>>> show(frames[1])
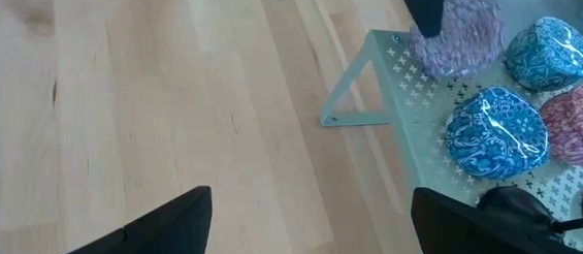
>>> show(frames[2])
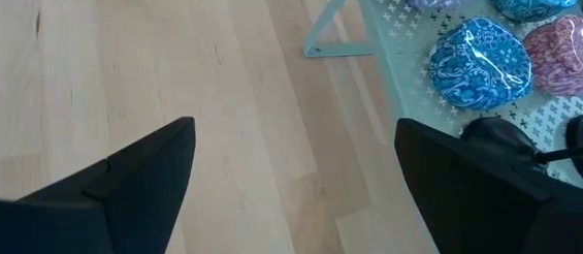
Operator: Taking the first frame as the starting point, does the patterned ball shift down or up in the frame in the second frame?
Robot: Up.
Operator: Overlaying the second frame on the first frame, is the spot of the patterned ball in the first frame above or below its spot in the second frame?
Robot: Below.
